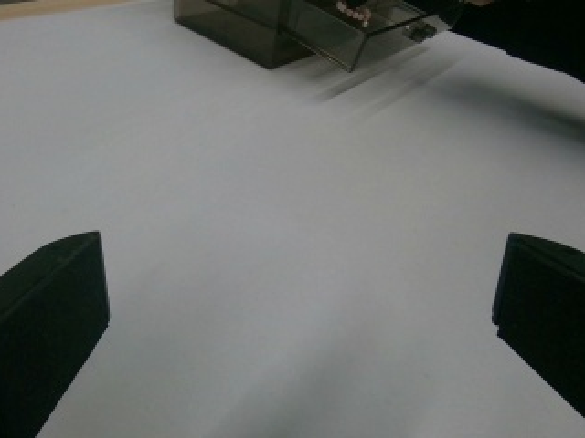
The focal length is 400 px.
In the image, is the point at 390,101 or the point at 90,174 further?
the point at 390,101

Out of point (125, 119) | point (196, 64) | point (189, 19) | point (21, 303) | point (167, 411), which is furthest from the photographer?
point (189, 19)

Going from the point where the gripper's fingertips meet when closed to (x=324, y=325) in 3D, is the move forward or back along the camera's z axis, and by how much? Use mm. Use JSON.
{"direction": "forward", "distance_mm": 70}

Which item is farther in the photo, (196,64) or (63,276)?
(196,64)

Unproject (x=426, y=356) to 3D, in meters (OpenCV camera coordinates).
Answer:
(0.061, 0.063, 0.184)

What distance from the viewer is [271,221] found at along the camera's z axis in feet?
0.73

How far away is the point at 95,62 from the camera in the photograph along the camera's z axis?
0.31 meters

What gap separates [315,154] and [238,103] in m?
0.08

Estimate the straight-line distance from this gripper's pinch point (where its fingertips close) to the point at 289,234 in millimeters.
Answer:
106

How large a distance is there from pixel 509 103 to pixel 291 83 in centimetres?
22.6

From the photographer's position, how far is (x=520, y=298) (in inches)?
3.44

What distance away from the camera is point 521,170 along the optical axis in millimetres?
321

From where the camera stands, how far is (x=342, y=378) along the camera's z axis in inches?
6.58

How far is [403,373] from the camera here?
0.575 ft

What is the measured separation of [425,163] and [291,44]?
0.551 ft

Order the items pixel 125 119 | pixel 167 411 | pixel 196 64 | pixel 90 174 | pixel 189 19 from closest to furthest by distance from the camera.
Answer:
pixel 167 411 < pixel 90 174 < pixel 125 119 < pixel 196 64 < pixel 189 19

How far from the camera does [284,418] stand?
0.15 metres

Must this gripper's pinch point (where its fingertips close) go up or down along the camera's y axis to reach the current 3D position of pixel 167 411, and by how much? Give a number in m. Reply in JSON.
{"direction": "down", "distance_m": 0.064}

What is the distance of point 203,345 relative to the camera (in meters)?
0.16

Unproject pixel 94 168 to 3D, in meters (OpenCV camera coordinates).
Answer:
(-0.116, -0.030, 0.225)

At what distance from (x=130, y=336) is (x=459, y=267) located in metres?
0.18

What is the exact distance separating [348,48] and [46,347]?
312mm

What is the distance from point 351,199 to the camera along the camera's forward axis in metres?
0.25

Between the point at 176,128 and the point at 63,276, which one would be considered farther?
the point at 176,128

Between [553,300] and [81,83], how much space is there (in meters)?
0.32

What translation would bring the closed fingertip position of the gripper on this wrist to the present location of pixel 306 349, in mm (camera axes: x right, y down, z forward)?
(4, 49, 59)

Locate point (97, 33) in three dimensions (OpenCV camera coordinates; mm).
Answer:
(-177, -169, 347)
